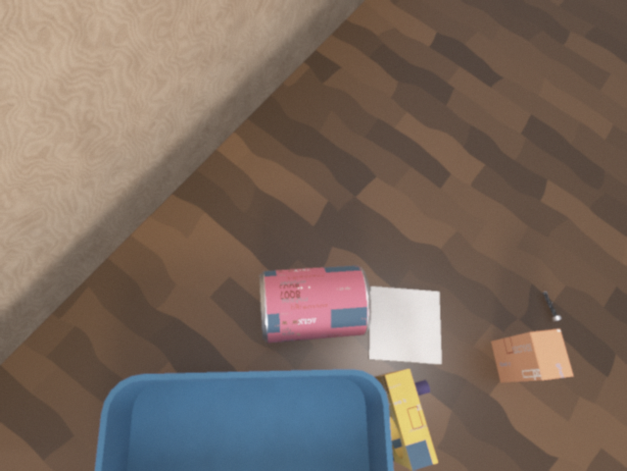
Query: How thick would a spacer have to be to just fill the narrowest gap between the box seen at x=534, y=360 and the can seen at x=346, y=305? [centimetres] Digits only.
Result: 15.2
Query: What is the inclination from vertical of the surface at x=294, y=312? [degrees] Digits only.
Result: 68
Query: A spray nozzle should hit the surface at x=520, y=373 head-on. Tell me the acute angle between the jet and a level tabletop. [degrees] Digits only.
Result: 0
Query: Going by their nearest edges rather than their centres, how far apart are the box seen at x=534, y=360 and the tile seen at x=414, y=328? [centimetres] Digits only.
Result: 6.1
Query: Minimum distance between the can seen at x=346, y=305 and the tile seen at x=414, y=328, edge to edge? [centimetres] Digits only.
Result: 1.2
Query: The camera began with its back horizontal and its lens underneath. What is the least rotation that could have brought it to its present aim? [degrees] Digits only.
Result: 20
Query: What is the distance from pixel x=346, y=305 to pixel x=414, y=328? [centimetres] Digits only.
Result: 11.3
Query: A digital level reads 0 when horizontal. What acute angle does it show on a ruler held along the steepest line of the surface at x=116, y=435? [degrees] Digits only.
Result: 90
